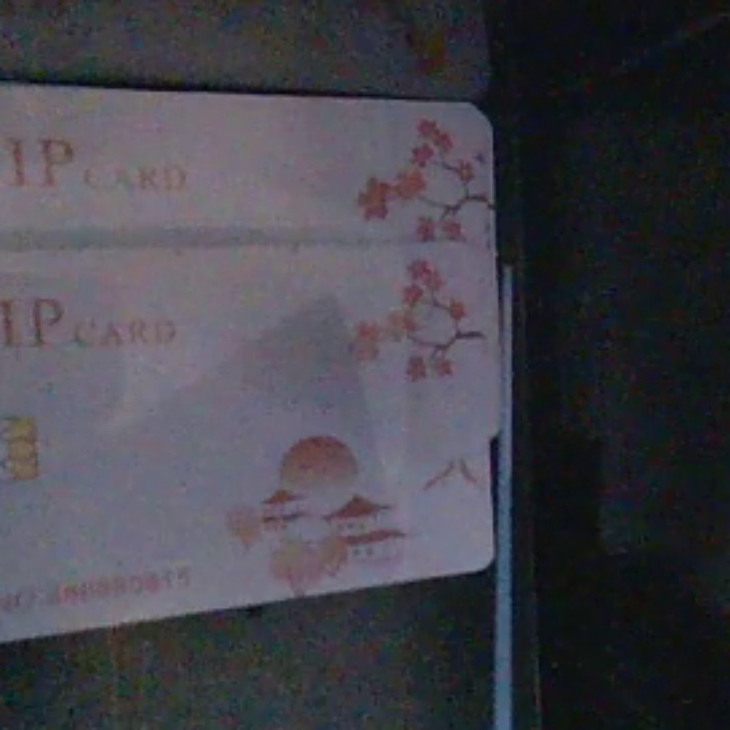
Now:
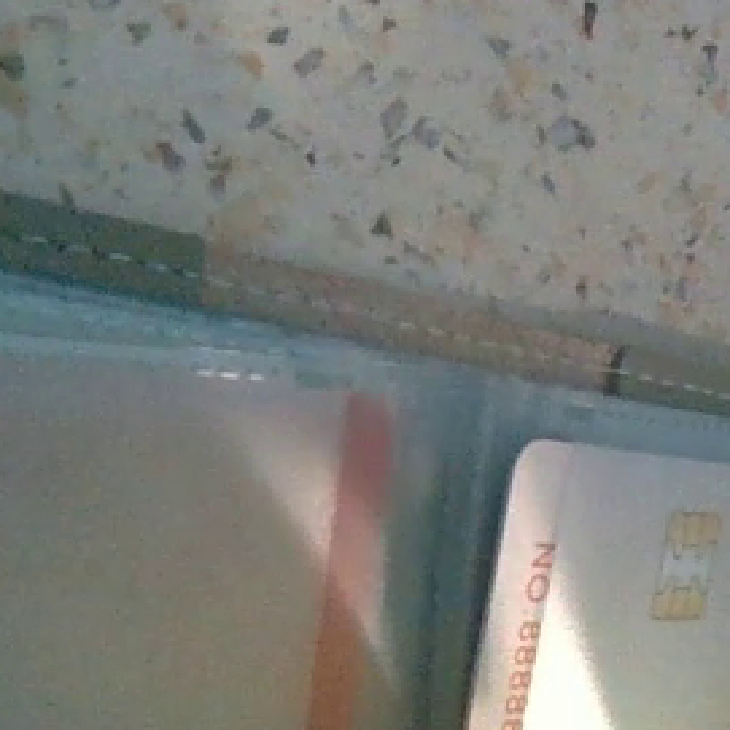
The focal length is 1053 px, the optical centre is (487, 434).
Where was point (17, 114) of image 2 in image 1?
out of view
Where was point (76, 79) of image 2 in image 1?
out of view
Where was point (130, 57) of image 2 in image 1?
out of view
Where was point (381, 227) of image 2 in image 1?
out of view
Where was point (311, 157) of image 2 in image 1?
out of view
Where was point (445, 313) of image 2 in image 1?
out of view
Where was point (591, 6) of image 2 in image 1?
out of view
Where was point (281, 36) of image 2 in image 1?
out of view
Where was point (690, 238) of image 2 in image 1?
out of view
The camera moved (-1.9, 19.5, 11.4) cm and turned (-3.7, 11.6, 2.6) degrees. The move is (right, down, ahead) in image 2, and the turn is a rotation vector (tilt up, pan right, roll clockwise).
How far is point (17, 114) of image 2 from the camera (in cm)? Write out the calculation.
Match in image 1: out of view, so can't triangulate
Depth ≈ 7.7 cm
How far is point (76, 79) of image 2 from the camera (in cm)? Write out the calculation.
Match in image 1: out of view, so can't triangulate
Depth ≈ 7.9 cm
